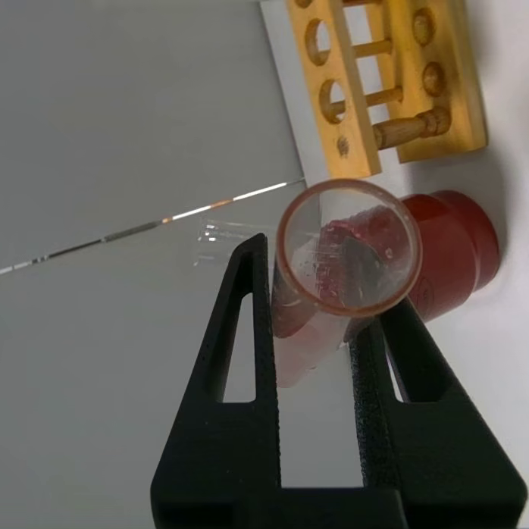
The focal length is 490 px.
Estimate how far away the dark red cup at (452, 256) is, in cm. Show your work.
Actual span ≈ 7.3 cm
Endpoints: (449, 190), (456, 307)
Span in pixels = √((456 − 449)² + (307 − 190)²) = 117 px
Distance from the camera = focal length × actual span ÷ span in pixels = 490 × 7.3 ÷ 117 = 30.6 cm
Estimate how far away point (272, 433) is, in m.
0.077
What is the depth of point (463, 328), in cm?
35.2
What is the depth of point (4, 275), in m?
0.381
